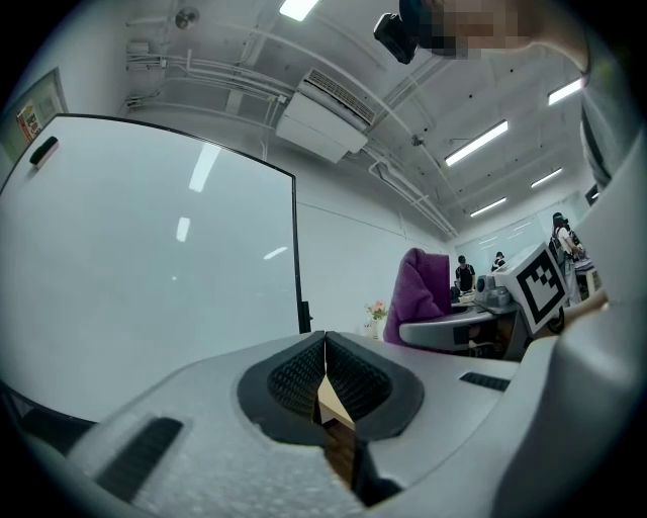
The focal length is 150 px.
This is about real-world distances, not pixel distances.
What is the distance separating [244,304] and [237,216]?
274 millimetres

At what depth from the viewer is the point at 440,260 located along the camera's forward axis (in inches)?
5.56

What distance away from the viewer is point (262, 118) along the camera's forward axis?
139.6cm

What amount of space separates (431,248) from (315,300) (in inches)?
133.98

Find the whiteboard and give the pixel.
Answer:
[152, 272]

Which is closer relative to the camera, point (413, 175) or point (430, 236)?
point (413, 175)

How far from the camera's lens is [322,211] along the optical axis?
1.663 metres

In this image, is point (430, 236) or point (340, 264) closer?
point (340, 264)

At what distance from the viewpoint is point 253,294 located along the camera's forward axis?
0.417 m

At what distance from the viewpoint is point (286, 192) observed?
0.615 m

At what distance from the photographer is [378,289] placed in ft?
5.839

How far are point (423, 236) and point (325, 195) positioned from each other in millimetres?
2737

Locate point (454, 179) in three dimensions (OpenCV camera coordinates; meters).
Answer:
(3.323, -1.952, 2.908)

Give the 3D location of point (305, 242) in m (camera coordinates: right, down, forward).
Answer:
(-0.157, -0.137, 1.424)

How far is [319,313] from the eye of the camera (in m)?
1.268

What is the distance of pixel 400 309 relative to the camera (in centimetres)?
15.2

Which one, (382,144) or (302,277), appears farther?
(382,144)

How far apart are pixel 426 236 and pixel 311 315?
350.2 cm
